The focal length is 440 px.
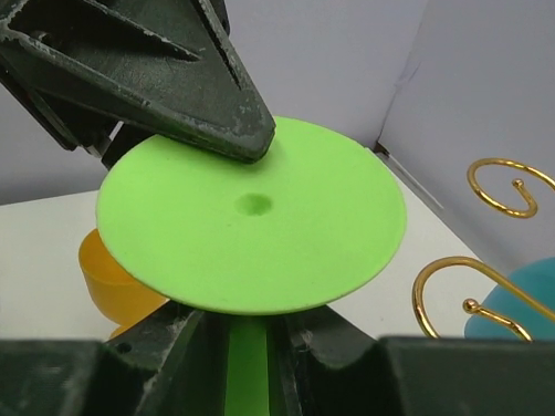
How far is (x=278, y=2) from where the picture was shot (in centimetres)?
63.6

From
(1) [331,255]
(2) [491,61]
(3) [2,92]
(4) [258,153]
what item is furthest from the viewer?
(2) [491,61]

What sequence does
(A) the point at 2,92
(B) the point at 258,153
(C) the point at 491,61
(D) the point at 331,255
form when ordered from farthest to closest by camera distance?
(C) the point at 491,61 → (A) the point at 2,92 → (B) the point at 258,153 → (D) the point at 331,255

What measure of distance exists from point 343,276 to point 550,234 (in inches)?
26.30

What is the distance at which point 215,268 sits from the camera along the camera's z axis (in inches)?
3.56

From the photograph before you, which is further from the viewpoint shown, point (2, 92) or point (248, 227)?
point (2, 92)

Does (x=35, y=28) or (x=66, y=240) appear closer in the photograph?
(x=35, y=28)

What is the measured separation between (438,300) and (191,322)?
598mm

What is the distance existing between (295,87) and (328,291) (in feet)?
2.31

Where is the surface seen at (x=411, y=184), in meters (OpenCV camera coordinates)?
(0.258, -0.045, 0.851)

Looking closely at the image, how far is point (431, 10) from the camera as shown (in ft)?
2.44

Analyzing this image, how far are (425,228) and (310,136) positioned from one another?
25.89 inches

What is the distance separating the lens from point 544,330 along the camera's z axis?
0.969ft

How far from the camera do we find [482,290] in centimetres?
65.3

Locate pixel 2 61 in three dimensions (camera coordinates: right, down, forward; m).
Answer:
(-0.083, -0.044, 0.126)

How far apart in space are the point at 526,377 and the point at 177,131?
0.345 feet

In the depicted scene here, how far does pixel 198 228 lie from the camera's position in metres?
0.10

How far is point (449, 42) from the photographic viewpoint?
0.73 m

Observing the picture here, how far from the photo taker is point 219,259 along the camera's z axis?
92 millimetres

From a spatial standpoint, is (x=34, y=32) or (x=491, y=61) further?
(x=491, y=61)

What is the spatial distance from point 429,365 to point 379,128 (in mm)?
924

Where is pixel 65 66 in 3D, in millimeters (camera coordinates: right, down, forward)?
(-58, -39, 116)

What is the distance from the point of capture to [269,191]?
11.0cm
